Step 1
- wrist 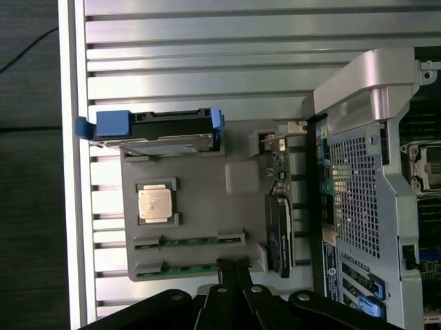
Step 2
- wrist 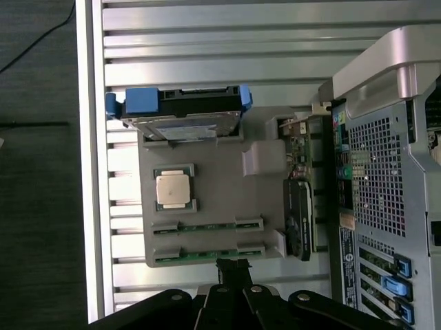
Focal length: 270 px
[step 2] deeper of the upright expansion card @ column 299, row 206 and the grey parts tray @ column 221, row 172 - the grey parts tray
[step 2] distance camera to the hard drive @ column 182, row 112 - 22.4 centimeters
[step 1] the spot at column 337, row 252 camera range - 34.0 centimeters
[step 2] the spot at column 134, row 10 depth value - 38.3 centimeters
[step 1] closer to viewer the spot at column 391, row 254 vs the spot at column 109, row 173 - the spot at column 391, row 254
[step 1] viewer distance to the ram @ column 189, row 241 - 35.3 centimeters
